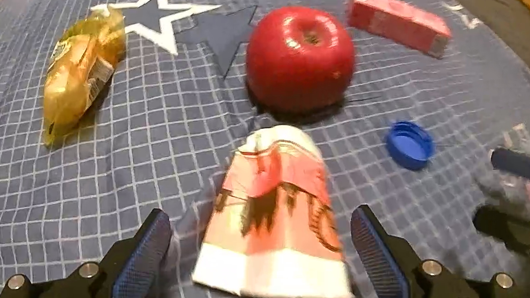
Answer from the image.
With a gradient filter shading the lower part of the frame, which of the yellow snack wrapper at pixel column 82, row 75 or the crushed red-and-white paper cup at pixel column 277, row 218 receives heavier shading?
A) the yellow snack wrapper
B) the crushed red-and-white paper cup

B) the crushed red-and-white paper cup

Measuring horizontal pixel position from the image's left edge, is the yellow snack wrapper at pixel column 82, row 75 farther from that edge than the red apple at pixel column 299, row 64?
A) no
B) yes

A) no

If a vertical line is drawn on the image halfway between the crushed red-and-white paper cup at pixel column 277, row 218 and the yellow snack wrapper at pixel column 82, row 75, is the crushed red-and-white paper cup at pixel column 277, row 218 to its right or left?
A) right
B) left

A) right

Trimming the image from the top edge downward, which of the crushed red-and-white paper cup at pixel column 277, row 218 or the yellow snack wrapper at pixel column 82, row 75 stays visible longer?
A) the crushed red-and-white paper cup
B) the yellow snack wrapper

A) the crushed red-and-white paper cup

If the gripper always grabs whichever remaining object is closest to the camera, would it grab the crushed red-and-white paper cup at pixel column 277, row 218 earlier than the red apple at pixel column 299, row 64?
A) no
B) yes

B) yes

